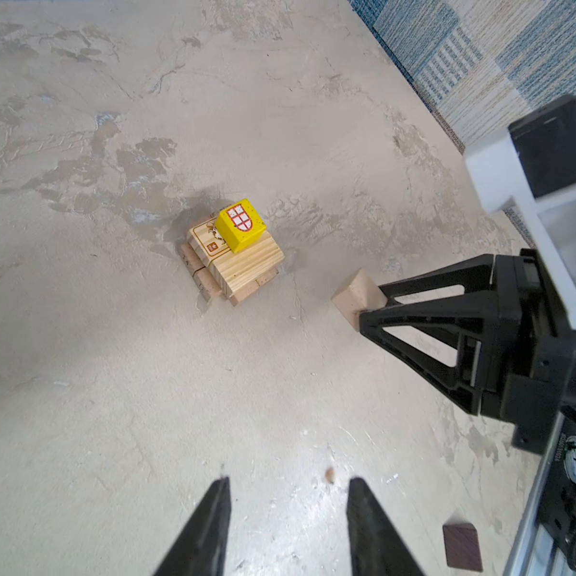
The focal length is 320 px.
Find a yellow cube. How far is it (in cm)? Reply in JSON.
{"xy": [239, 224], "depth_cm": 25.4}
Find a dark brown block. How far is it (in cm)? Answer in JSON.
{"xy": [460, 534], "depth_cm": 30.0}
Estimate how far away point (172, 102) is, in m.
0.348
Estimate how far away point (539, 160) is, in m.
0.139
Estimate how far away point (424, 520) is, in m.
0.302
